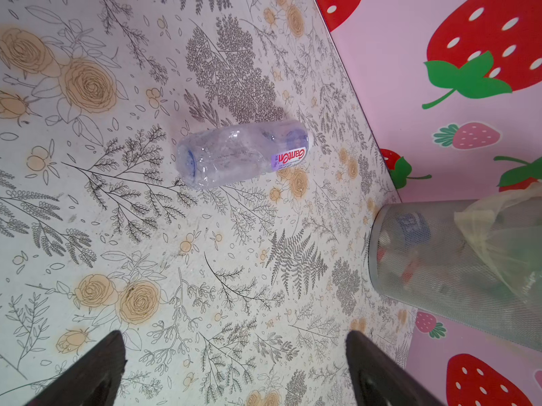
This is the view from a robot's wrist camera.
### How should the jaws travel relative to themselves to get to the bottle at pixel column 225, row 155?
left 0 in, up 1 in, forward 6 in

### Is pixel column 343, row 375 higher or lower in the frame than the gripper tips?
lower

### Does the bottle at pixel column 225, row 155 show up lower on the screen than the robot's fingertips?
no

